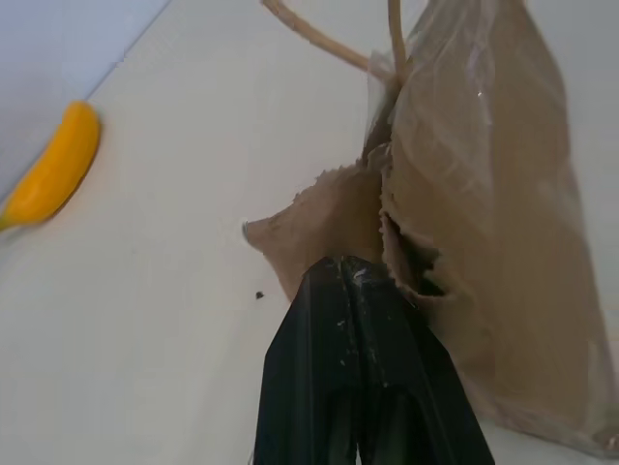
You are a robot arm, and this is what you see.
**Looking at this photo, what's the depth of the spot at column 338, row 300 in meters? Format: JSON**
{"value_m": 0.070}

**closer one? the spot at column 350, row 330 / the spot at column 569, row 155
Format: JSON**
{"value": "spot at column 350, row 330"}

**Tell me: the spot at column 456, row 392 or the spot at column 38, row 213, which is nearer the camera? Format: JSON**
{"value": "spot at column 456, row 392"}

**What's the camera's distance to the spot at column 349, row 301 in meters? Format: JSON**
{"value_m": 0.071}

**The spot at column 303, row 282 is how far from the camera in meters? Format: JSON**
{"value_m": 0.078}

